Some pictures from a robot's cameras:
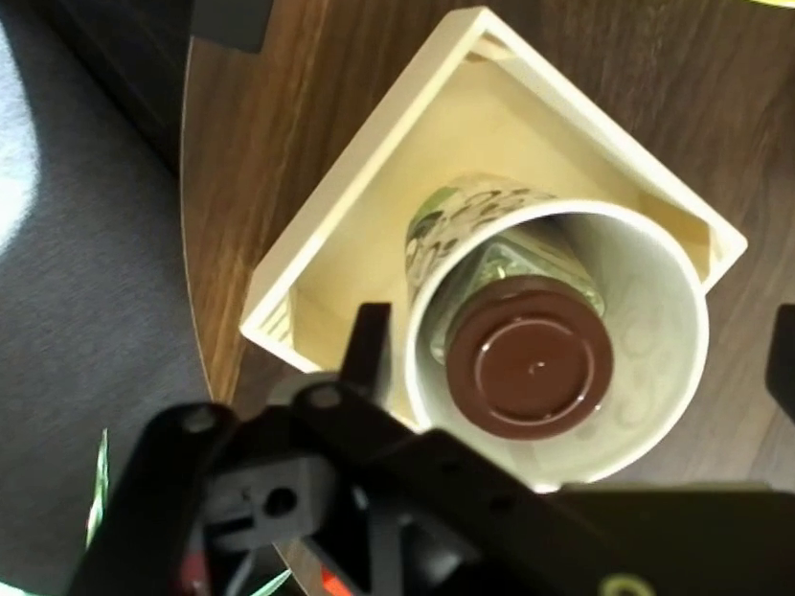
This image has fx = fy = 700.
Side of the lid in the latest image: right.
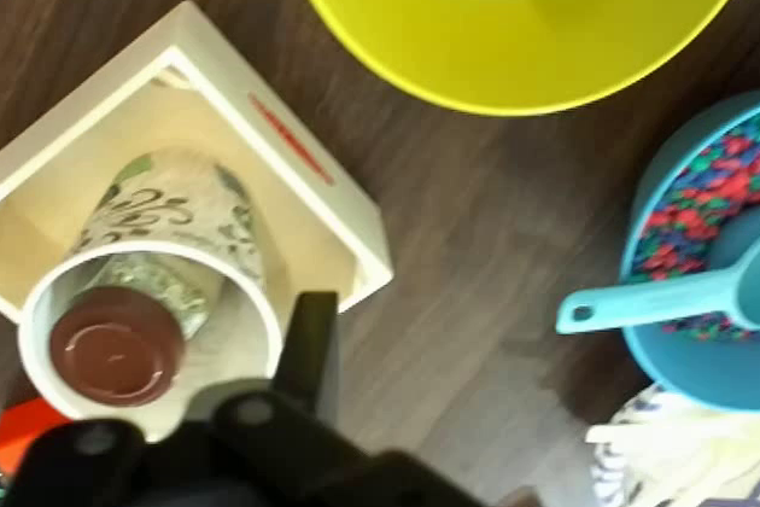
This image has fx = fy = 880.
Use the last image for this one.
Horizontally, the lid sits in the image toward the left.
